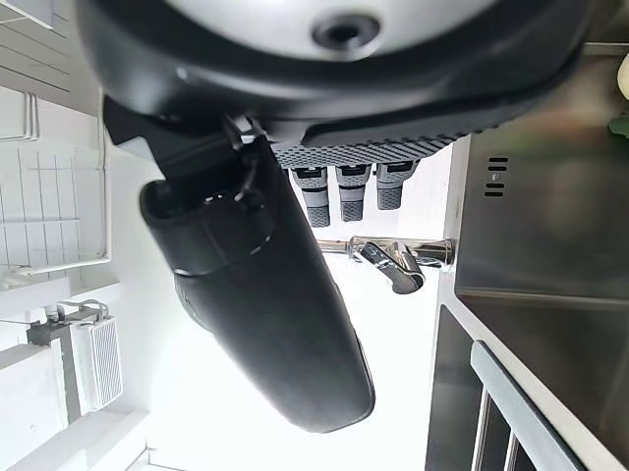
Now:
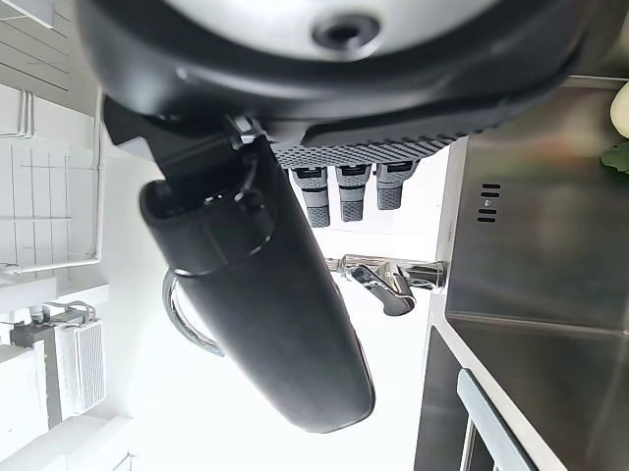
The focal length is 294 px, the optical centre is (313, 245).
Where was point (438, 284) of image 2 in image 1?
[447, 261]
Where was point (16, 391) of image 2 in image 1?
[35, 388]
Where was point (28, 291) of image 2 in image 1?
[41, 292]
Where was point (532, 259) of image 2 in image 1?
[542, 234]
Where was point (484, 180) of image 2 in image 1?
[490, 154]
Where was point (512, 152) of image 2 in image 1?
[519, 126]
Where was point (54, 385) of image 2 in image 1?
[72, 381]
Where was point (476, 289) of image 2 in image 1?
[485, 266]
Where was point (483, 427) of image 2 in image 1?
[498, 396]
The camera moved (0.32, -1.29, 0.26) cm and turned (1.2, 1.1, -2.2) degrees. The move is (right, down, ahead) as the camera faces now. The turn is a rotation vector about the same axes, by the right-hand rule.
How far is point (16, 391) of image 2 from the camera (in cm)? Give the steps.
Match in image 1: (35, 388)
Lens distortion: too large to triangulate
Depth ≈ 107.5 cm
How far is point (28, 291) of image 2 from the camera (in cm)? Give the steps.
Match in image 1: (41, 292)
Lens distortion: small
Without the rotation = (41, 292) rotated by (-1.2, -1.1, 2.2) degrees = (28, 288)
Parallax in y = 288 - 291 = -3 px, too small to triangulate
Depth ≈ 108.6 cm
